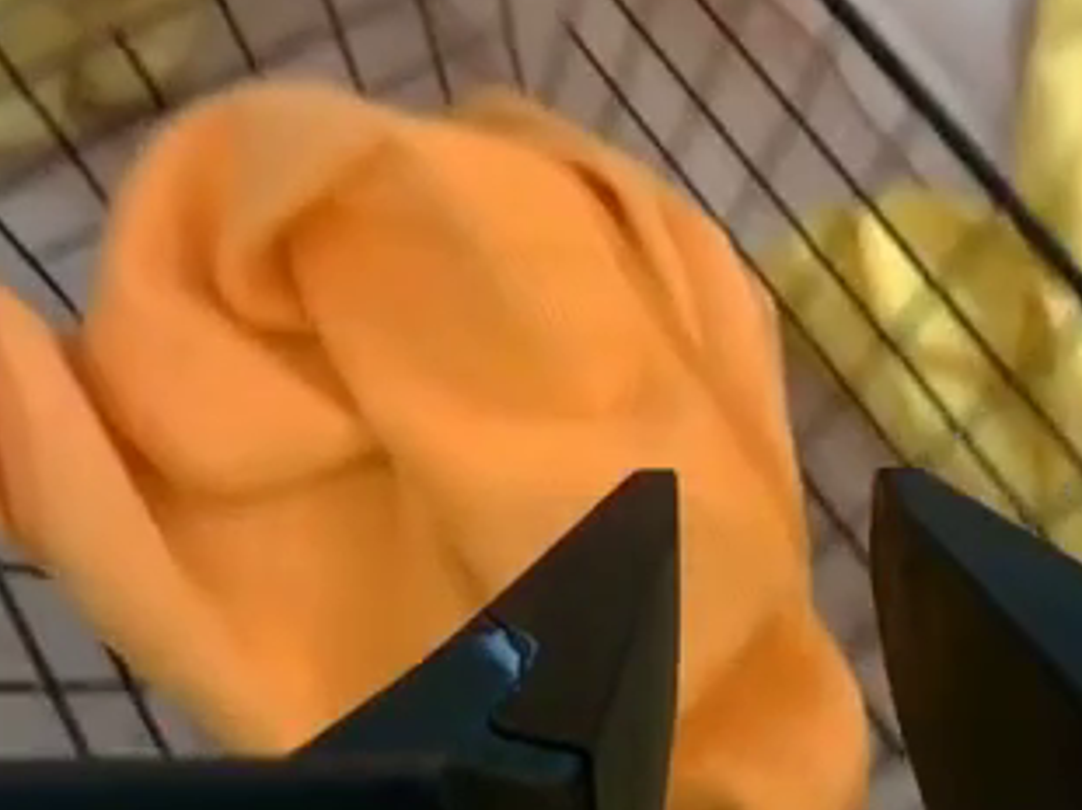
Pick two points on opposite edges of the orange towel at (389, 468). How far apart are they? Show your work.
True span ≈ 15.7 cm
Edge pixels: (220, 737), (595, 145)
Span in pixels = sqrt((595 - 220)^2 + (737 - 145)^2) = 701 px
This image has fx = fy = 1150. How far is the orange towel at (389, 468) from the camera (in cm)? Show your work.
Distance = focal length * true span / span in pixels = 1150 * 15.7 / 701 = 25.8 cm
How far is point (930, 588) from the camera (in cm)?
8.8
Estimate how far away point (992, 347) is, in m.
0.335
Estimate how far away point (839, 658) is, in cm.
28.8
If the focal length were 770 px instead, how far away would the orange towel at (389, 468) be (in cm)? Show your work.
Distance = focal length * true span / span in pixels = 770 * 15.7 / 701 = 17.2 cm
